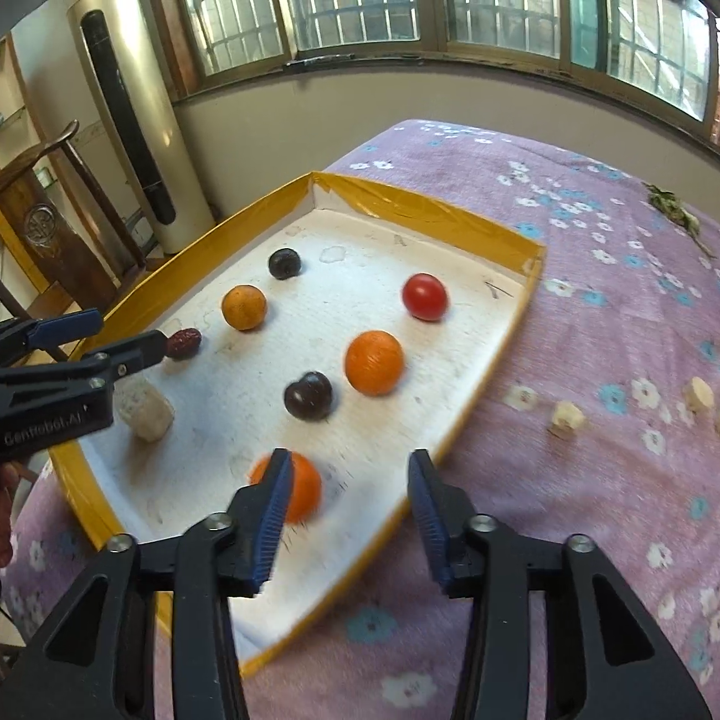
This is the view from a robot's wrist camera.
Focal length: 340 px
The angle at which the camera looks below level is 54 deg.
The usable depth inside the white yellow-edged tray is 4 centimeters.
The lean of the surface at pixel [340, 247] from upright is 88 deg.
